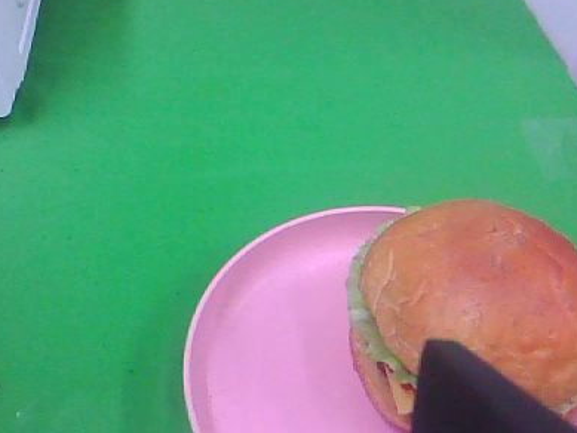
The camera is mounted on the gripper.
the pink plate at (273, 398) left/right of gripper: right
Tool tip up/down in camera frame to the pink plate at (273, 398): down
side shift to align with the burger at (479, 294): right 11.8 centimeters
